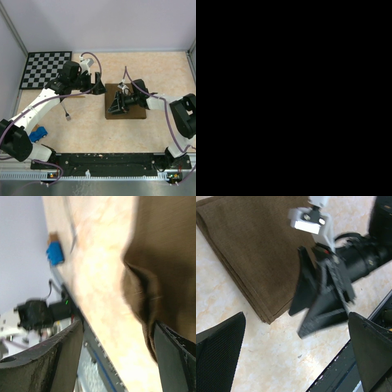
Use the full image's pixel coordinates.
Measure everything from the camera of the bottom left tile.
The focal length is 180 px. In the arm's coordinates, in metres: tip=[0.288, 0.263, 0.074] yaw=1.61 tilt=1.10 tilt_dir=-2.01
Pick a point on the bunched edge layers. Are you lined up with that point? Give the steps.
Bunched edge layers: pixel (140, 291)
Going straight down, the gripper lands at: (147, 314)
Offset right in the picture ≈ -0.015 m
Offset up in the picture ≈ 0.017 m
Picture right, in the arm's axes = (cos(yaw), sin(yaw)) = (cos(1.61), sin(1.61)) = (-0.039, 0.999)
Picture up, in the arm's axes = (-sin(yaw), cos(yaw)) = (-0.999, -0.039)
Move = offset right * picture right + offset up * picture up = -0.015 * (-0.039, 0.999) + 0.017 * (-0.999, -0.039) = (-0.016, -0.016) m
New position = tip + move = (0.288, 0.263) + (-0.016, -0.016) = (0.272, 0.247) m
Distance to move = sqrt((-0.016)^2 + (-0.016)^2) = 0.023 m
Lined up (within 0.02 m)? 0.023 >= 0.02, so no
